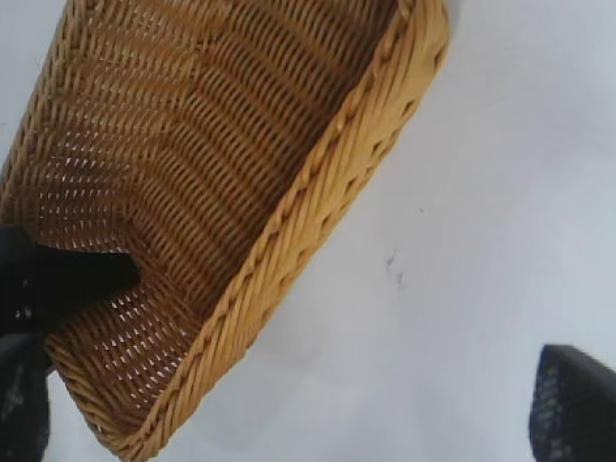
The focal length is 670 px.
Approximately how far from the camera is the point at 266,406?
38.3 centimetres

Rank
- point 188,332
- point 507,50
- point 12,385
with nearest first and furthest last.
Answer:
point 12,385 → point 507,50 → point 188,332

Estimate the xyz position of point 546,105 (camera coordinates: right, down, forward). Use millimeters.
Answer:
(97, -51, 274)

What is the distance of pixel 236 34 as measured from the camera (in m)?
0.37

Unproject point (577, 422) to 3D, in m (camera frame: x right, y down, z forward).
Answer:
(0.042, 0.030, 0.107)

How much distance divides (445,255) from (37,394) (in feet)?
0.71

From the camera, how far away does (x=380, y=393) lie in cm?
33.5

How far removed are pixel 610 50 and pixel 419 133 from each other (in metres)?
0.08

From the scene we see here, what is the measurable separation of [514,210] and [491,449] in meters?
0.11

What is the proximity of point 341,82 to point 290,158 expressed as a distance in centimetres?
5.0

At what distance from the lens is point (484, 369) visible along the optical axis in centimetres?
30.1

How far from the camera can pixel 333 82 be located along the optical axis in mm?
333

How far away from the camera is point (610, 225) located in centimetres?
26.5

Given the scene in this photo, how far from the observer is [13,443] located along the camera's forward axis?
107 millimetres

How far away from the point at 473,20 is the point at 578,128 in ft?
0.22

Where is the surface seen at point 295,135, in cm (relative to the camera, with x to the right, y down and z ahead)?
(-0.6, -5.1, 35.0)

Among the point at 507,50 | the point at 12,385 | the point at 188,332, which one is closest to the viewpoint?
the point at 12,385

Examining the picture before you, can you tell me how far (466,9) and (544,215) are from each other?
9.6cm

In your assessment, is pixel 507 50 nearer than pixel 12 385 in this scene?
No

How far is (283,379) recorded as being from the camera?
1.222 feet

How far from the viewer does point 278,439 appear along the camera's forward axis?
0.38 m

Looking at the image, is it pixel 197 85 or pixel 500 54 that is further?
pixel 197 85
